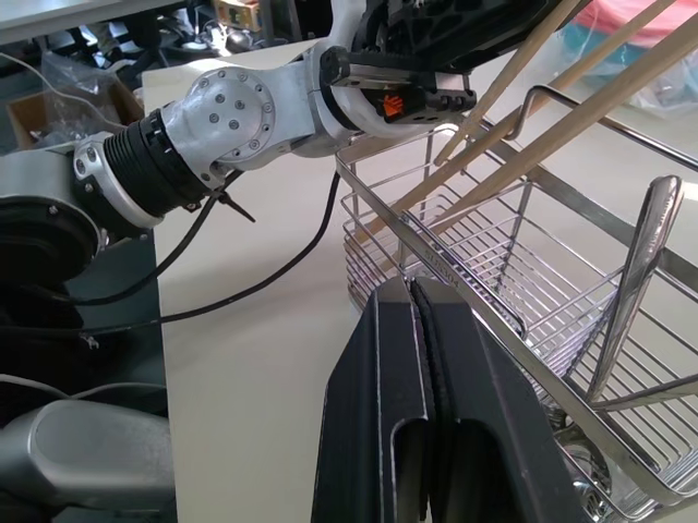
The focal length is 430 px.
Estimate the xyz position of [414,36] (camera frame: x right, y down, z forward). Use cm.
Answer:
(3.0, -9.5, 18.1)

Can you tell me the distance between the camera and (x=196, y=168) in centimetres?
25.4

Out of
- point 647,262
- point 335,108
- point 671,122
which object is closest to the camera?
point 647,262

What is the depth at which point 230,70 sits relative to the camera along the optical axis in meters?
0.238

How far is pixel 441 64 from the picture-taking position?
18.5 cm

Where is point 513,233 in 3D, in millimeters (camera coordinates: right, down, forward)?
(107, -17, 270)

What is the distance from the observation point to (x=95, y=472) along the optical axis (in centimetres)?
38.8

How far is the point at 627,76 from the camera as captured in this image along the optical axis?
0.500 ft

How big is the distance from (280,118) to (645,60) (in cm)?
17.3

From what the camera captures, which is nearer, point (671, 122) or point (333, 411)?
point (333, 411)

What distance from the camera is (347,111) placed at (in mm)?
219

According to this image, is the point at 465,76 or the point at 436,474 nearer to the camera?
the point at 436,474

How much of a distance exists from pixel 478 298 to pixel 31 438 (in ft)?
1.313

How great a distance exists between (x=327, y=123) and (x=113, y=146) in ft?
0.420

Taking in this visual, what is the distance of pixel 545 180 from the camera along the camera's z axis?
18.5 centimetres

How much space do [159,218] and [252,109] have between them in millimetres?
97

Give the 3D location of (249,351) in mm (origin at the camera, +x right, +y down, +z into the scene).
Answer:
(-70, 68, 315)

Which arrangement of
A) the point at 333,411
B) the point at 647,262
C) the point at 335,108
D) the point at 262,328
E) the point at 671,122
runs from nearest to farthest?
the point at 333,411 → the point at 647,262 → the point at 335,108 → the point at 262,328 → the point at 671,122

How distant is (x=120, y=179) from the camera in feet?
0.820

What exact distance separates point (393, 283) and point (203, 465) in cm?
23.7

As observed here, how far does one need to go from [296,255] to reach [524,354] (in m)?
0.249

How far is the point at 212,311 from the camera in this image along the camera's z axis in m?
0.342

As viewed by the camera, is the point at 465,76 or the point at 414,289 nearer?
the point at 414,289
